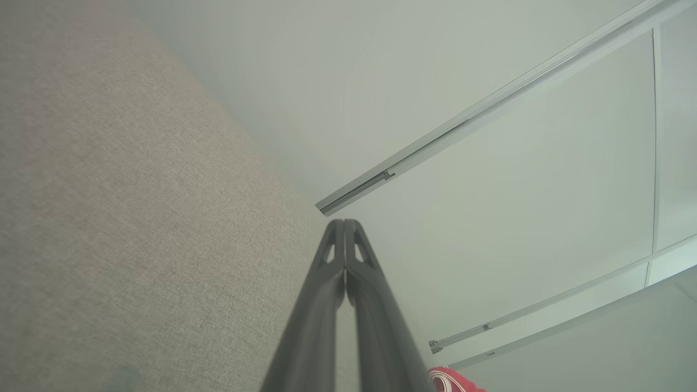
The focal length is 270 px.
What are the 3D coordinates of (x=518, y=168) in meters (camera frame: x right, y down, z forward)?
(0.512, -0.083, 0.798)

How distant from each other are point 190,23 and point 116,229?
1.916 feet

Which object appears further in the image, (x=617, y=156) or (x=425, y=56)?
(x=617, y=156)

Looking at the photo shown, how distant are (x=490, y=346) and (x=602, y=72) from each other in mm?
1100

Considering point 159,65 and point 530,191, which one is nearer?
point 159,65

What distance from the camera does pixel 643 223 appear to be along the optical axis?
2.890 ft

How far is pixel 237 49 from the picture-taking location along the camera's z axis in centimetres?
59.9

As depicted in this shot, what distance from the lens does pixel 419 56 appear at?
640 millimetres

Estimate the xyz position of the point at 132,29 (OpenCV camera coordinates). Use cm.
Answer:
(-24.5, -19.0, 30.0)

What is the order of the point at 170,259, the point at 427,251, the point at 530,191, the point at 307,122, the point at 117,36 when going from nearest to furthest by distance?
the point at 170,259 < the point at 117,36 < the point at 307,122 < the point at 530,191 < the point at 427,251

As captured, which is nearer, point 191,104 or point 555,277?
point 191,104

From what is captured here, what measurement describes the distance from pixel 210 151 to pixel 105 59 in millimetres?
116

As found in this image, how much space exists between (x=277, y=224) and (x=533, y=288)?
111.6cm

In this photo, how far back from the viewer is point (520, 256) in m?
0.955

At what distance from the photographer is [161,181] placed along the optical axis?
215mm

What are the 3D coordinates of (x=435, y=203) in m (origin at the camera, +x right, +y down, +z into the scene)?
(0.281, 0.027, 0.865)

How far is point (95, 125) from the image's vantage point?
0.191 meters

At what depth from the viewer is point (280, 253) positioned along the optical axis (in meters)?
0.293

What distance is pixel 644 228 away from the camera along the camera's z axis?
0.890 metres

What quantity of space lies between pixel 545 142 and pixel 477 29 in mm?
378

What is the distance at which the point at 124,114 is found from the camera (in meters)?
0.219

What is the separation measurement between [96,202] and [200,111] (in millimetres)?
187

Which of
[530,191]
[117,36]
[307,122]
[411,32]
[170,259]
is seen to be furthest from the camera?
[530,191]
